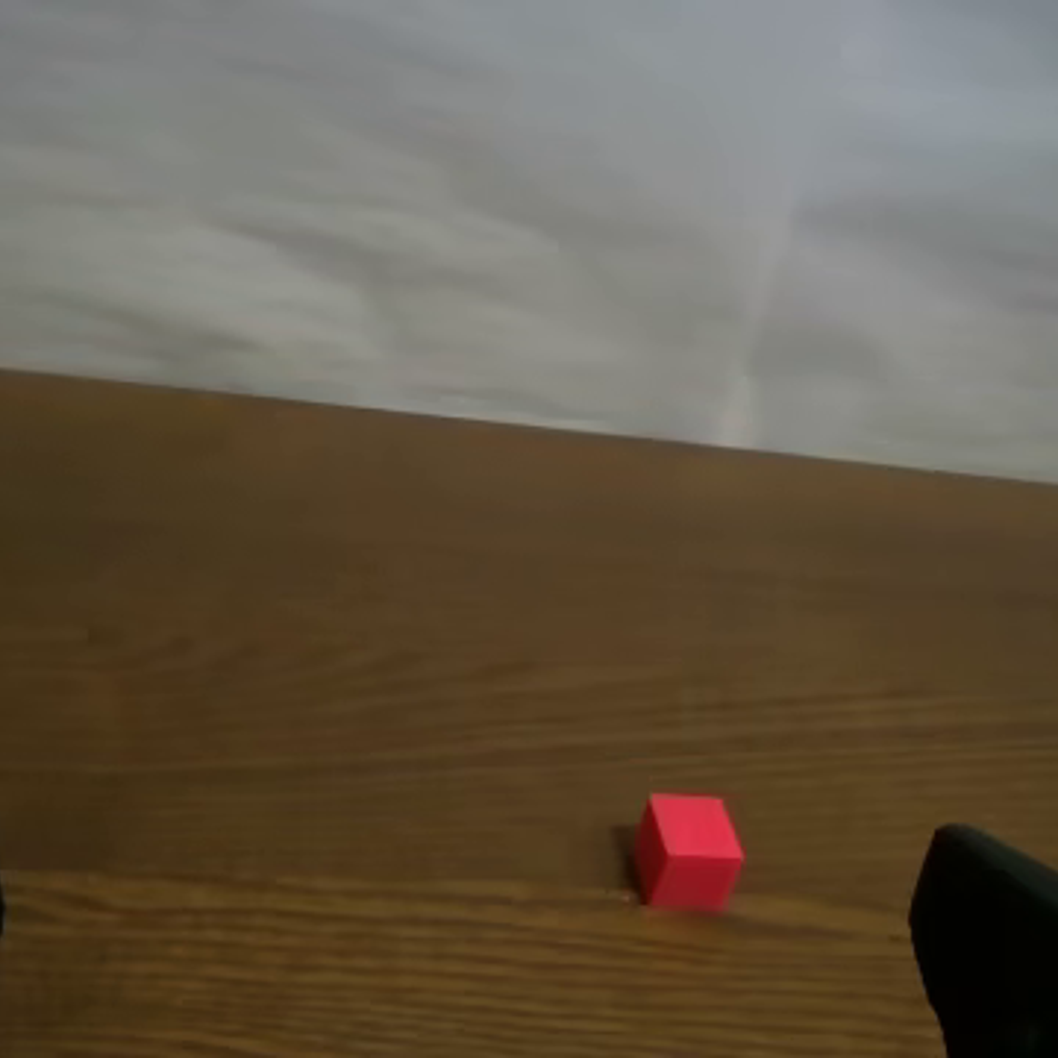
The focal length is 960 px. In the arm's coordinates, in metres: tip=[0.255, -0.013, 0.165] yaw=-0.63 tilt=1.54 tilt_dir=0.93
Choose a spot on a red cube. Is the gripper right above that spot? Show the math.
Red cube: at (689, 856)
Spot straight below the gripper: below the picture
Gap right in the picture ≈ 0.091 m
Gap up in the picture ≈ 0.155 m
Picture right, in the arm's axes = (cos(yaw), sin(yaw)) = (cos(-0.63), sin(-0.63)) = (0.808, -0.589)
Picture up, in the arm's axes = (-sin(yaw), cos(yaw)) = (0.589, 0.808)
Move = gap right * picture right + gap up * picture up = 0.091 * (0.808, -0.589) + 0.155 * (0.589, 0.808) = (0.165, 0.072) m
New position = tip + move = (0.255, -0.013) + (0.165, 0.072) = (0.420, 0.059) m
Distance to move = sqrt(0.165^2 + 0.072^2) = 0.180 m
Lined up (within 0.02 m)? 0.180 >= 0.02, so no
